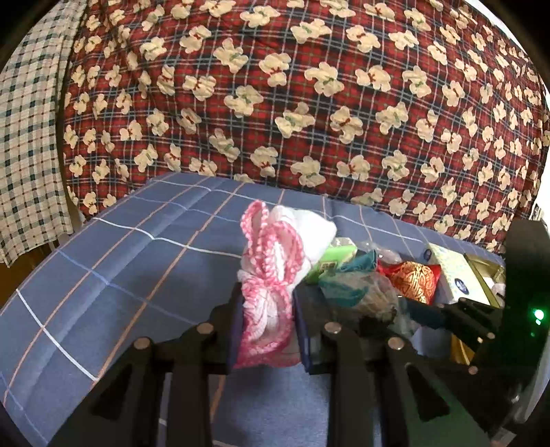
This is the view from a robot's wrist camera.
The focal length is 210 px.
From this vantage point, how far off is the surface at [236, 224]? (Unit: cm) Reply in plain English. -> From where the picture was taken, the surface at [236, 224] is about 30.8 cm away.
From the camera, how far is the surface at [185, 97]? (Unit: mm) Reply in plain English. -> Along the camera's viewing axis, the surface at [185, 97] is 354 mm out.
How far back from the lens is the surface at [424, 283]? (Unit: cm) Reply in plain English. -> The range from the camera to the surface at [424, 283] is 19.6 cm.
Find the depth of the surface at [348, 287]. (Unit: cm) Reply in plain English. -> The surface at [348, 287] sits 14.3 cm from the camera.
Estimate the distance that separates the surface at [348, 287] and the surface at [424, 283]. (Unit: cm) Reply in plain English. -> Between the surface at [348, 287] and the surface at [424, 283], the distance is 13.9 cm.
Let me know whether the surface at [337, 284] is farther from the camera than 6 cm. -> yes
